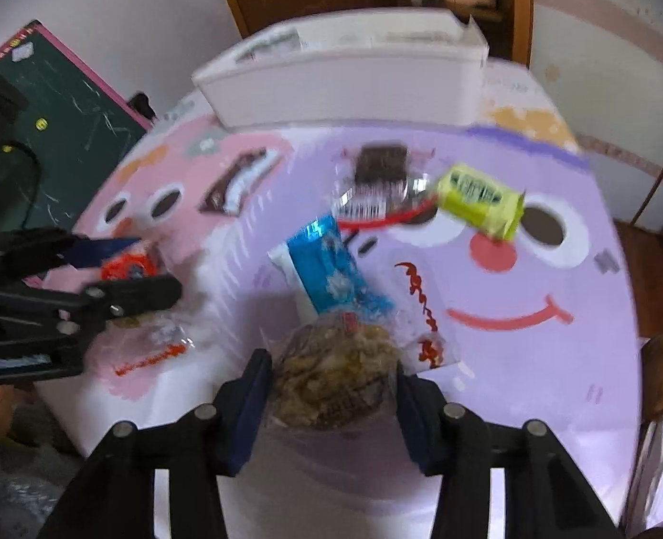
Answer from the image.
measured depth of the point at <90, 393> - 0.17 metres
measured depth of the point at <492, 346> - 0.13 metres
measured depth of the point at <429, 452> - 0.06 metres
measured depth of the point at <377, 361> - 0.10 metres
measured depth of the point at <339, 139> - 0.26 metres
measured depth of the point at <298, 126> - 0.29 metres
